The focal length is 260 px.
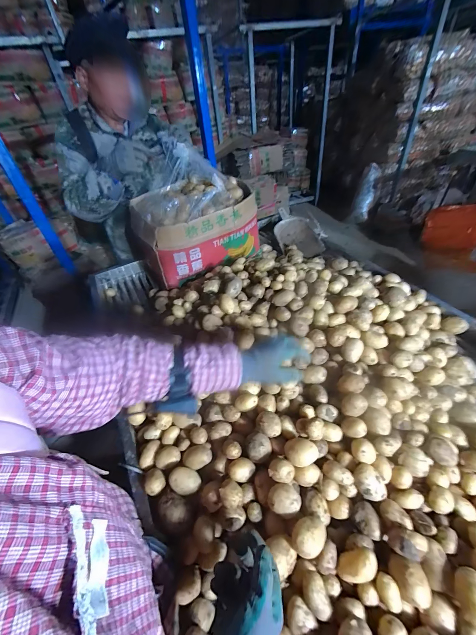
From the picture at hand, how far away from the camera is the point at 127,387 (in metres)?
0.400

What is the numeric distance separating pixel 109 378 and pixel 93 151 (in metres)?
1.103

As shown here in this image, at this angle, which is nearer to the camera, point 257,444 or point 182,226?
point 257,444

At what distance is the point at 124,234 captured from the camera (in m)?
1.250

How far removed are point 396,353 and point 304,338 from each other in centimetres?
22.3

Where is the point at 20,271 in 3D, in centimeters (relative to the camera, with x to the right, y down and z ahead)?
(-179.0, -38.0, 212.8)

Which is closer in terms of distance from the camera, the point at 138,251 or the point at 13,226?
the point at 138,251

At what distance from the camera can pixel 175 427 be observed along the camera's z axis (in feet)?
1.906

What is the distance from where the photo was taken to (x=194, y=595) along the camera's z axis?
0.423m

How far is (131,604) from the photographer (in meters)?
0.249

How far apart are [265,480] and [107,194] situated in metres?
1.047

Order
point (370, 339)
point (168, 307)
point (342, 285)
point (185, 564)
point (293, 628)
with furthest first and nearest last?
point (168, 307) → point (342, 285) → point (370, 339) → point (185, 564) → point (293, 628)

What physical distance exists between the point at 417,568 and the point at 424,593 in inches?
1.03

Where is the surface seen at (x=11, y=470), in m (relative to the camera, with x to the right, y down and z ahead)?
(-0.172, 0.116, 0.196)

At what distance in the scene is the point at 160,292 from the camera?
0.973m

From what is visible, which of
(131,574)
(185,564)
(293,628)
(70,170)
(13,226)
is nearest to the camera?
(131,574)

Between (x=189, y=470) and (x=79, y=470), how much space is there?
1.042 ft

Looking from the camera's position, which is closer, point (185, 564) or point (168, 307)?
point (185, 564)

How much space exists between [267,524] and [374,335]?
1.572 ft

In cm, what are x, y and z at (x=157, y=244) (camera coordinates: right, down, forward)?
(-26.9, -24.5, 86.9)

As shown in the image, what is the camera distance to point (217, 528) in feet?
1.578

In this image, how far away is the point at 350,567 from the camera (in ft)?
1.278

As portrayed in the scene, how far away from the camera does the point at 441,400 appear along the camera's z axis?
622 millimetres
